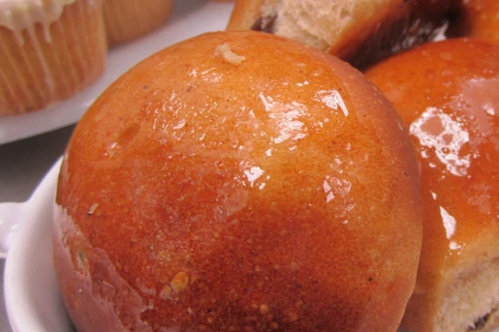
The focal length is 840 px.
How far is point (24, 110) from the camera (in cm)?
32.3
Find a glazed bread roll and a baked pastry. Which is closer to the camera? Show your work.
Glazed bread roll: pixel (494, 181), depth ≈ 23.8 cm
Baked pastry: pixel (237, 215), depth ≈ 20.8 cm
Depths: 20.8 < 23.8
Closer to the camera: baked pastry
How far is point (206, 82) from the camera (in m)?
0.221
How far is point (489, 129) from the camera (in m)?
0.245
